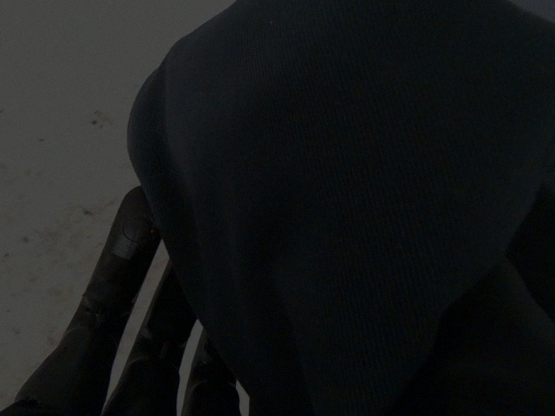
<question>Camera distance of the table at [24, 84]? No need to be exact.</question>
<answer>47 cm.</answer>
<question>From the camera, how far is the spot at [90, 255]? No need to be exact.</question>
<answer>53 cm.</answer>
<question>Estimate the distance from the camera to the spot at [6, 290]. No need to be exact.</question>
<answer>49 cm.</answer>
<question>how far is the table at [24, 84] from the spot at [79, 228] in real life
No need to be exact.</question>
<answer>19 cm.</answer>
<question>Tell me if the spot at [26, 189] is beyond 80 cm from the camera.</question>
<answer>No.</answer>
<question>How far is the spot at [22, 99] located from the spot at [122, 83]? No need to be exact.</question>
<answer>12 cm.</answer>
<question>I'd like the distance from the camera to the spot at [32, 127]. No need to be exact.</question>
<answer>48 cm.</answer>
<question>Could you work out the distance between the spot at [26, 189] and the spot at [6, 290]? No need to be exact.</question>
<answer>13 cm.</answer>
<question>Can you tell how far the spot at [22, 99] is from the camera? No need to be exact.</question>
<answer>47 cm.</answer>
